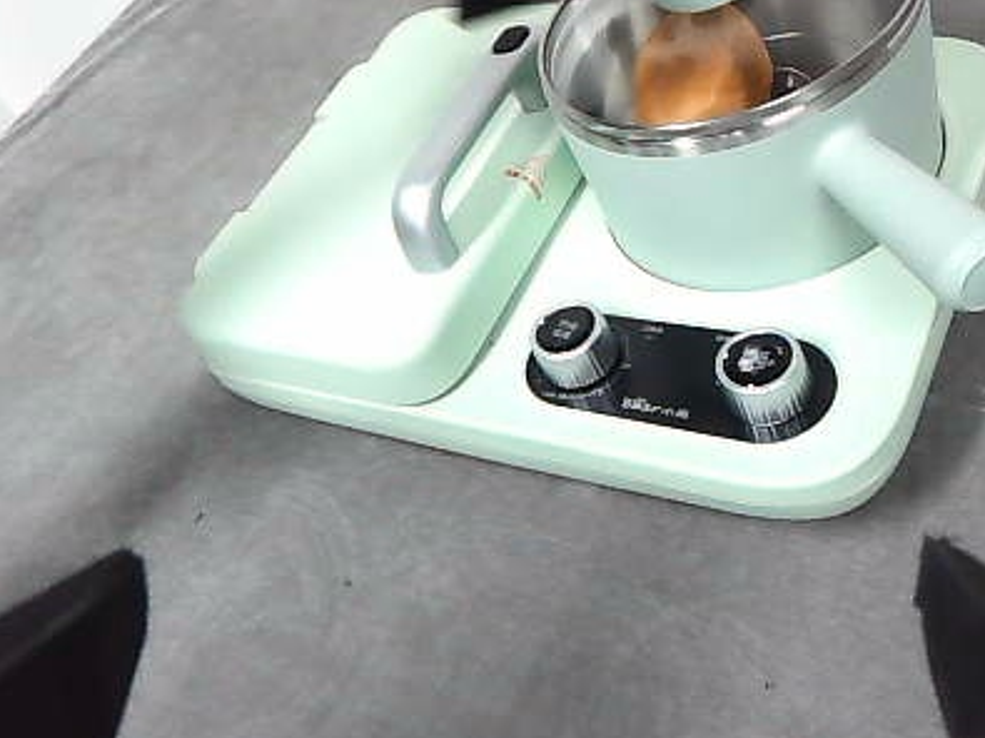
does the gripper need to shift left to line up with the potato seen at column 699, row 66
Format: JSON
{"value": false}
How far does the arm still need to advance before the fingertips are even with the potato seen at column 699, row 66 in inches? Format: JSON
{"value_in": 13.8}
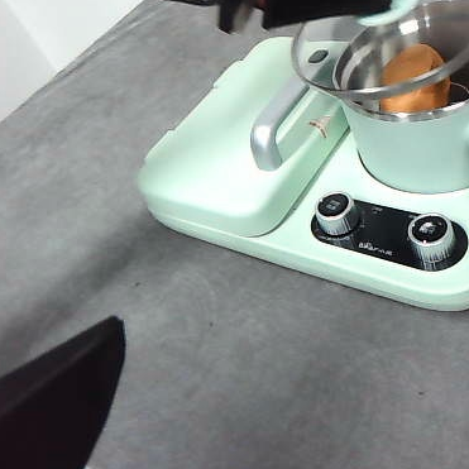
does the gripper need to shift left to line up with the potato seen at column 414, row 81
Format: JSON
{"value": false}
How far does the arm still need to advance before the fingertips are even with the potato seen at column 414, row 81 in inches? Format: JSON
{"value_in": 12.8}
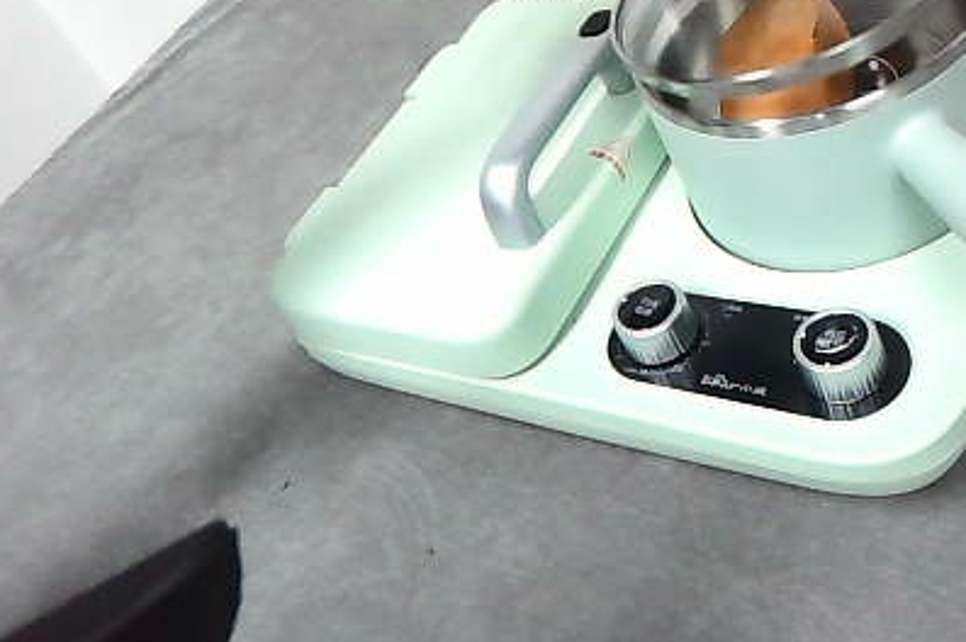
does the gripper need to shift left to line up with the potato seen at column 782, row 49
Format: JSON
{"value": false}
How far does the arm still need to advance before the fingertips are even with the potato seen at column 782, row 49 in inches? Format: JSON
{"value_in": 13.7}
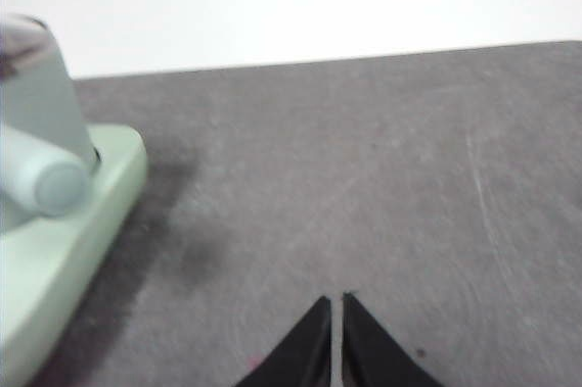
does the gripper need to shift left to line up with the steamer seen at column 35, row 91
Format: JSON
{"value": true}
How far does the arm still need to advance before the fingertips are even with the steamer seen at column 35, row 91 in inches? Format: JSON
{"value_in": 6.5}
